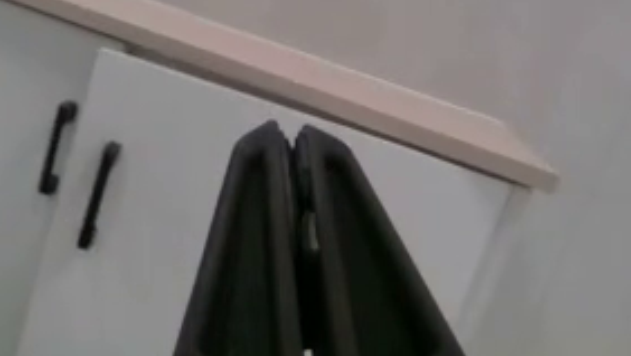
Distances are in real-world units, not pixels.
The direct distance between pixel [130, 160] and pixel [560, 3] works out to 0.8 metres.
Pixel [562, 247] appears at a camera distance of 1.3 metres.
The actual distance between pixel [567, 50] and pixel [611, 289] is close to 0.4 metres.
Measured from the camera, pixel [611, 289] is 1.3 metres away.
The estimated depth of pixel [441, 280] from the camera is 0.7 metres.
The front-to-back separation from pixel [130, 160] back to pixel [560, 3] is 0.4 metres.
